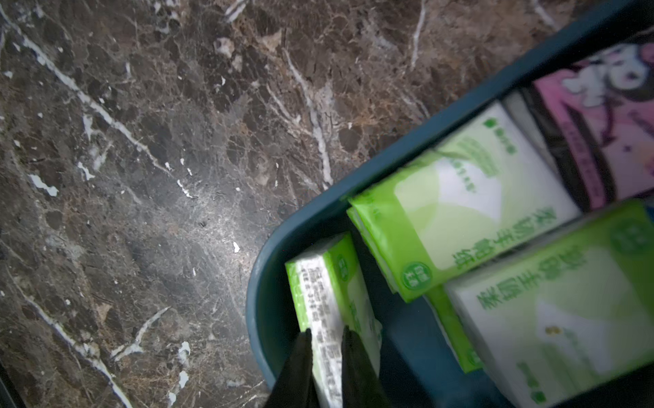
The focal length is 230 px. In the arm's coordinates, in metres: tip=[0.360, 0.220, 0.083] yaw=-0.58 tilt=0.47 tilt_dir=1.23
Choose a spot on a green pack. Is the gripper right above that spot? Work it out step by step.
Green pack: at (329, 293)
Going straight down, the gripper lands at: (327, 329)
Error right in the picture ≈ 0.001 m
Error up in the picture ≈ 0.015 m
Picture right, in the arm's axes = (cos(yaw), sin(yaw)) = (cos(-0.58), sin(-0.58)) = (0.836, -0.548)
Picture up, in the arm's axes = (-sin(yaw), cos(yaw)) = (0.548, 0.836)
Move = error right × picture right + error up × picture up = 0.001 × (0.836, -0.548) + 0.015 × (0.548, 0.836) = (0.009, 0.012) m
Target = tip + move = (0.360, 0.220) + (0.009, 0.012) = (0.369, 0.232) m
Length of the move = √(0.009² + 0.012²) = 0.015 m
Lined up (within 0.02 m)? 0.015 < 0.02, so yes
